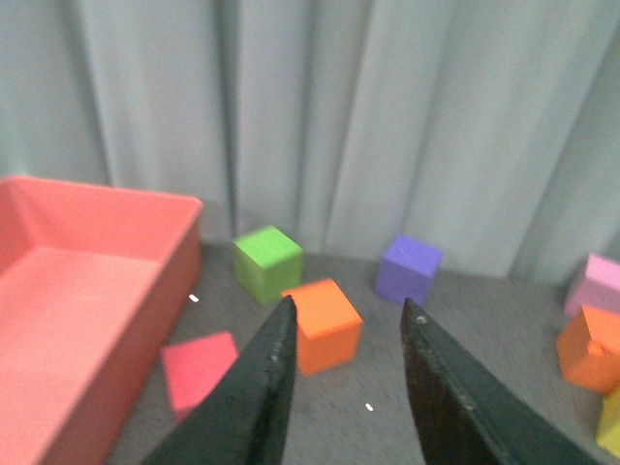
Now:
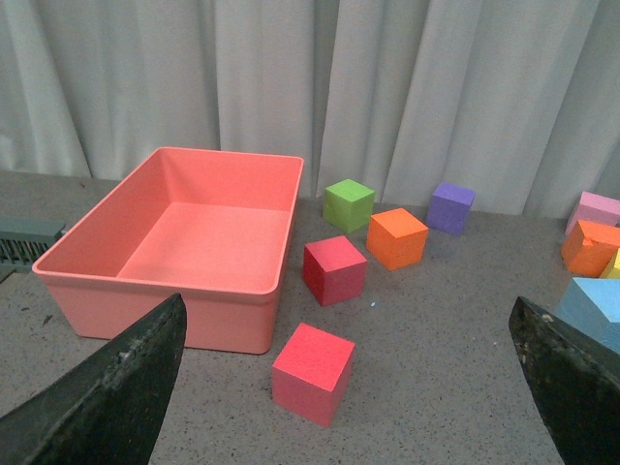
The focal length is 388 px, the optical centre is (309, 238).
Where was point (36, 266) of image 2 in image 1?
out of view
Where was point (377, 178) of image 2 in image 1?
[316, 222]
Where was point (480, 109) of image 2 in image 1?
[453, 140]
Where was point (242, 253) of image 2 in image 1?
[97, 338]
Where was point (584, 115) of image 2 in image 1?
[597, 155]
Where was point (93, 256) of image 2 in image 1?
out of view
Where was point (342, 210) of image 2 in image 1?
[253, 275]
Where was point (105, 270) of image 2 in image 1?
out of view
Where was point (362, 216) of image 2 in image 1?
[284, 282]
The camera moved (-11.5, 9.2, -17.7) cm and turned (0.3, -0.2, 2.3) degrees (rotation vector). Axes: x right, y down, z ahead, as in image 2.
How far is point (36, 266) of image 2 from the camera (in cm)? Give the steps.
Same point in image 1: out of view, so can't triangulate
Estimated depth ~ 36.6 cm
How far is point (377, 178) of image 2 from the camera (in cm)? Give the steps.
Same point in image 1: (316, 222)
Lens distortion: small
Without the rotation = (316, 222) rotated by (-0.3, 0.2, -2.3) degrees = (317, 224)
Shift in x = 317 - 377 = -60 px
Pixels from centre = 317 - 309 = 8 px
Depth = (focal length * move right - pixels from centre * move ahead) / shift = (388 * (-11.5) - 8 * (-17.7)) / (-60) = (-4462 - (-141.6)) / (-60) = -4320.4 / (-60) = 72.0 cm
